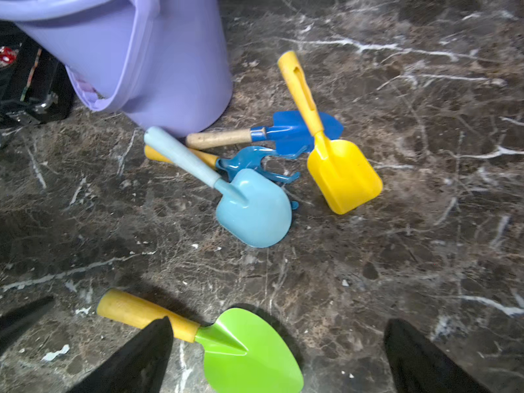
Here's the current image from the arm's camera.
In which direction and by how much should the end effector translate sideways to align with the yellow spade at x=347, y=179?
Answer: 0.085 m to the right
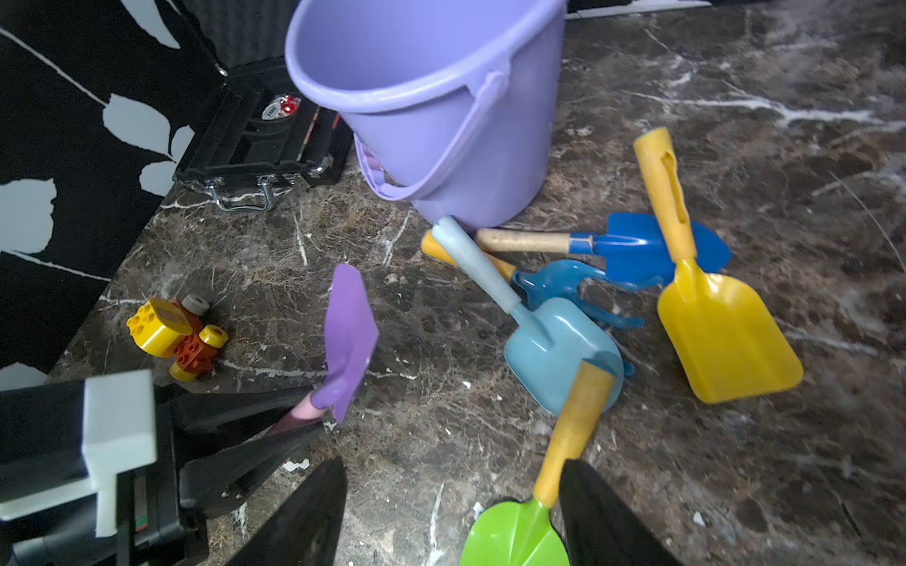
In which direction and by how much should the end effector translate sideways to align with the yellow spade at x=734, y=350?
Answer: 0.211 m to the right
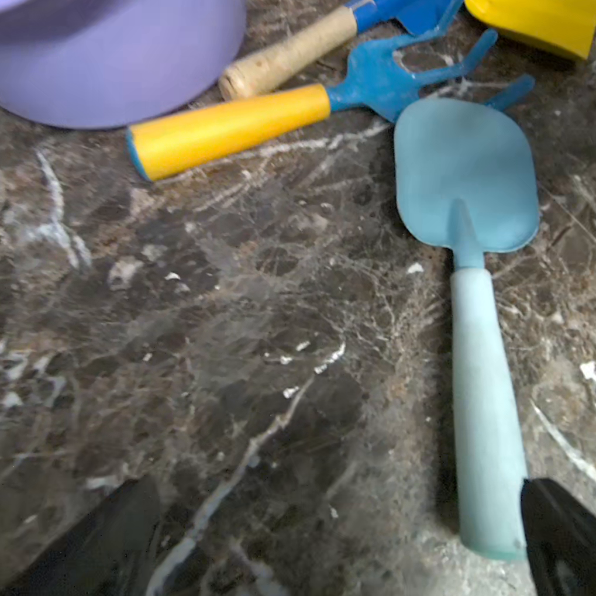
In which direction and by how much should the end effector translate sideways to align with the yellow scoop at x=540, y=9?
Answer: 0.132 m to the right
